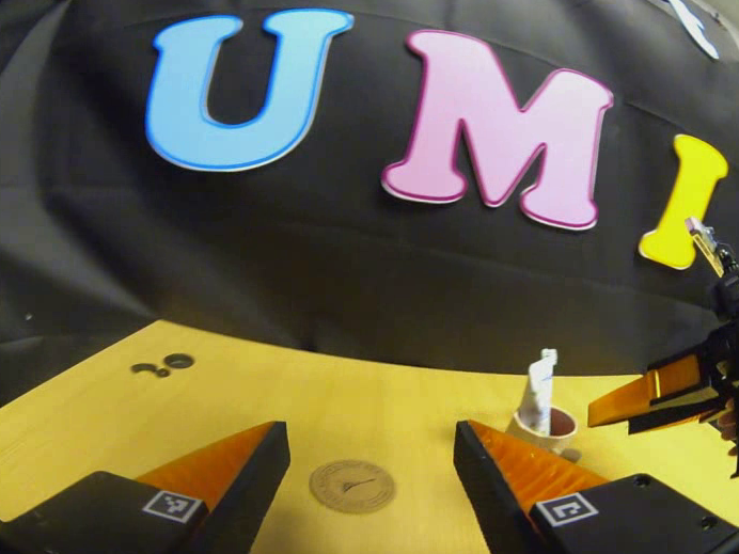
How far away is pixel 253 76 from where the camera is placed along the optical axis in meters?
0.395

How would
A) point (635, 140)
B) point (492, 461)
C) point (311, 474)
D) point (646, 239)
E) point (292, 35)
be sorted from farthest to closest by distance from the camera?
point (646, 239), point (635, 140), point (292, 35), point (311, 474), point (492, 461)

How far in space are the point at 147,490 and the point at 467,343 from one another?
548 mm

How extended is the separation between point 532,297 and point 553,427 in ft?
0.901

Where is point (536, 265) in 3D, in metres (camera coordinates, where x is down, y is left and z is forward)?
(-0.021, -0.267, 0.501)

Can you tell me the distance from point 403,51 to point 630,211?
482mm

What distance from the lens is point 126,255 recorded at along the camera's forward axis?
486mm

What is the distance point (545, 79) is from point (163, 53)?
0.619 meters

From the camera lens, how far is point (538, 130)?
1.414 ft

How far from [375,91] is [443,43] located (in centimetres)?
14.5

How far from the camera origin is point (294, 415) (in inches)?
15.54

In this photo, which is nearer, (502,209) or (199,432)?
(199,432)

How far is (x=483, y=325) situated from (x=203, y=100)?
0.602 metres

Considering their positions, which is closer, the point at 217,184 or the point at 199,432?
the point at 199,432

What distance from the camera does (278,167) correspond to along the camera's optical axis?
447mm

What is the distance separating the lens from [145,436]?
11.22 inches

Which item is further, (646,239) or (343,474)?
(646,239)

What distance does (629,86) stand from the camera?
390 mm

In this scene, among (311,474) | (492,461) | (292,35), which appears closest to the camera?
(492,461)

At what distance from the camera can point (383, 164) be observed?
44.8 centimetres

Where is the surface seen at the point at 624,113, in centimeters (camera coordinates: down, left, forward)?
(-32.8, -44.8, 41.1)

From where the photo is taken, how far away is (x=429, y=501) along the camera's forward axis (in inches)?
10.58

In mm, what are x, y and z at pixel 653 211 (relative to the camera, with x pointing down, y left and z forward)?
(-137, -523, 461)
